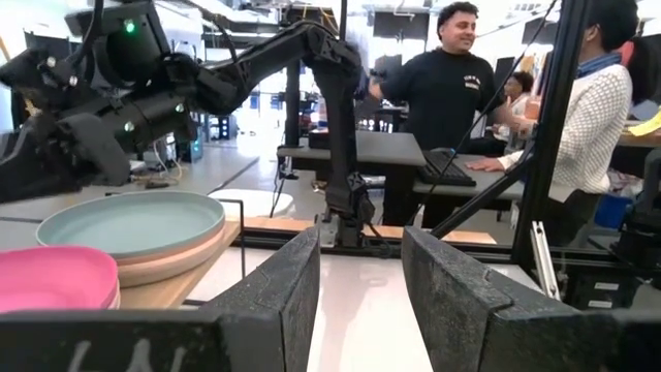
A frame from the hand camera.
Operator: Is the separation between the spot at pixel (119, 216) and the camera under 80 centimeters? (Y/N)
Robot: Y.
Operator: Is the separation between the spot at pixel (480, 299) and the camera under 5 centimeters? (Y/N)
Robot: N.
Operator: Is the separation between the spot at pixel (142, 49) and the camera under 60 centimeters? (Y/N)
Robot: Y.
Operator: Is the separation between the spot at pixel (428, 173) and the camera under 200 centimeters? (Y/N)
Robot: Y.
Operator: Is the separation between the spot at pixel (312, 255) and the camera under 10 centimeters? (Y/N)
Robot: Y.
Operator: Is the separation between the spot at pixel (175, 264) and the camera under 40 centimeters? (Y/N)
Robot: Y.
